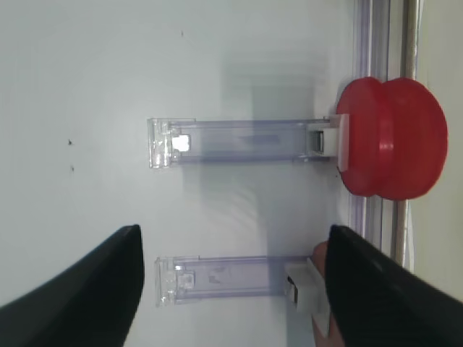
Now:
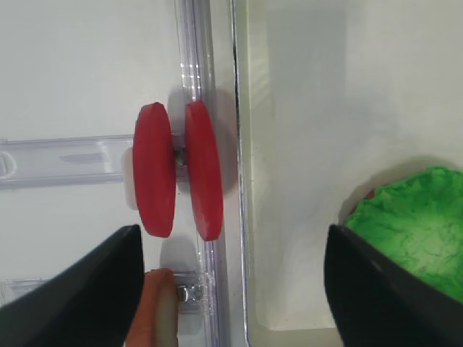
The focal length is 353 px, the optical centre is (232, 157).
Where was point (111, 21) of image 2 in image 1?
[300, 22]
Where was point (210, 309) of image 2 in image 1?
hidden
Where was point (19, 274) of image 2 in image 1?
[181, 250]
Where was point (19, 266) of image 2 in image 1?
[182, 242]
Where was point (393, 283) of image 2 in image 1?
on the gripper
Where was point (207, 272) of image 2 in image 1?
hidden
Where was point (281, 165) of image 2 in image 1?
hidden
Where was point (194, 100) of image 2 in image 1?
hidden
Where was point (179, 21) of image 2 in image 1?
[356, 24]
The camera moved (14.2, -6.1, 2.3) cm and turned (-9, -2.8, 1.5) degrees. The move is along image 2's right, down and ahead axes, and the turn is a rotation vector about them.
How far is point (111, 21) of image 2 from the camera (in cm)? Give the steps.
In image 1: (300, 22)
Lens distortion: small
With the camera's turn undone = (300, 22) rotated by (9, 2.8, -1.5) degrees = (320, -50)
Parallax in x = 320 - 111 = 209 px
Pixels from centre = 320 - 232 = 88 px
Depth = (focal length × move right - pixels from centre × move ahead) / parallax = (353 × 14.2 - 88 × 2.3) / 209 = (5012.6 - 202.4) / 209 = 4810.2 / 209 = 23.0 cm
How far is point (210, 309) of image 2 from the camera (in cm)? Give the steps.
In image 1: hidden, so can't triangulate
Estimated depth ≈ 29.3 cm
